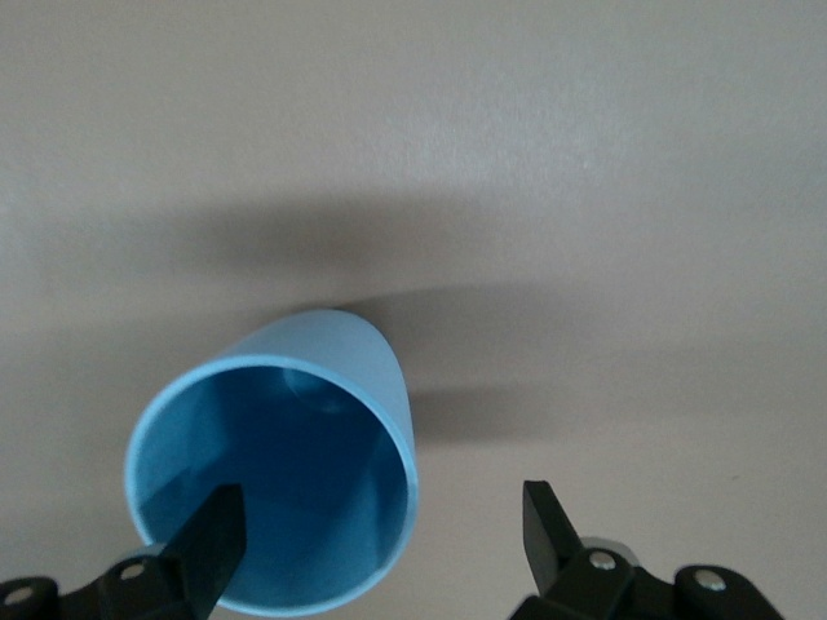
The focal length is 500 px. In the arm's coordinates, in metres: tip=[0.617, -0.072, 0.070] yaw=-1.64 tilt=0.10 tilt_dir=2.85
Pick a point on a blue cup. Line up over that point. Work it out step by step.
Blue cup: at (297, 413)
Spot straight below the gripper: (383, 493)
Offset right in the image ≈ -0.045 m
Offset up in the image ≈ -0.001 m
Image right, in the arm's axes = (cos(yaw), sin(yaw)) = (cos(-1.64), sin(-1.64)) = (-0.069, -0.998)
Image up, in the arm's axes = (-sin(yaw), cos(yaw)) = (0.998, -0.069)
Move = offset right * image right + offset up * image up = -0.045 * (-0.069, -0.998) + (-0.001) * (0.998, -0.069) = (0.002, 0.045) m
Target = tip + move = (0.617, -0.072) + (0.002, 0.045) = (0.619, -0.027) m
Length of the move = sqrt(0.002^2 + 0.045^2) = 0.045 m
Lined up before the move (within 0.02 m)? 0.045 >= 0.02, so no
